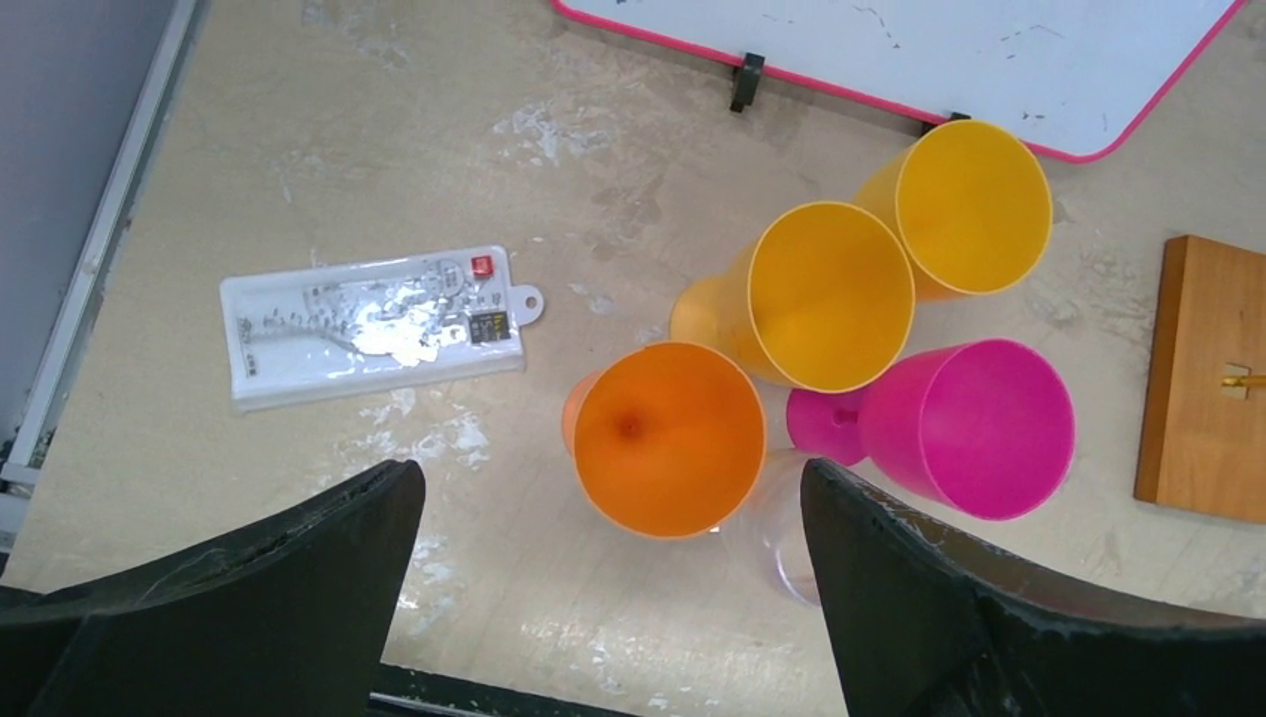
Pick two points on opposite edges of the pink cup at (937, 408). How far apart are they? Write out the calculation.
Physical span ~ 7.6 cm
Edge pixels: (907, 489), (962, 345)
Span in pixels = sqrt((962 - 907)**2 + (489 - 345)**2) = 154 px
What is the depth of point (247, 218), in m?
0.395
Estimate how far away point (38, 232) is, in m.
0.374
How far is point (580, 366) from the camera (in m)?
0.427
